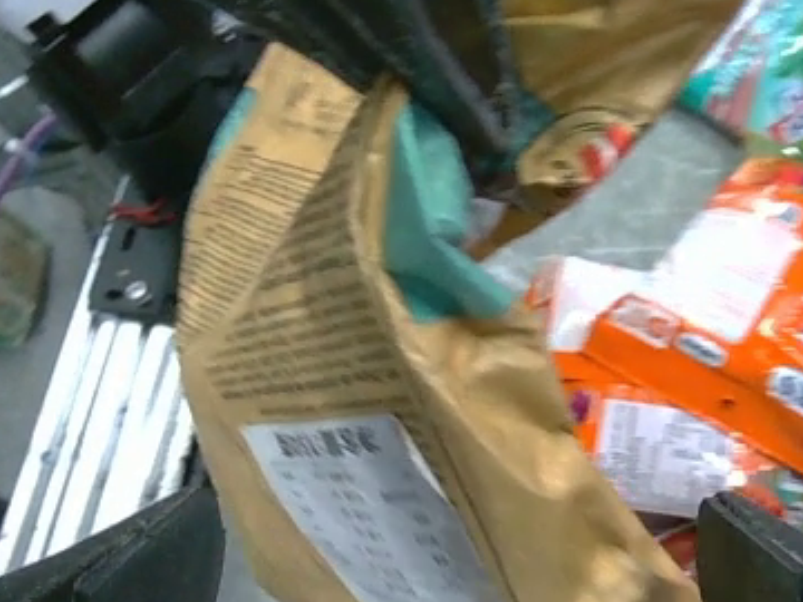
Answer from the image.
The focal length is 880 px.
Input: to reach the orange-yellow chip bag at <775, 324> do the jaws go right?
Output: Yes.
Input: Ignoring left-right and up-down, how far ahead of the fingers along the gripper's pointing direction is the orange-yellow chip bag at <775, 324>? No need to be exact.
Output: 19 cm.
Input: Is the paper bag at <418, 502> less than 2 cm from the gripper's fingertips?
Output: Yes.
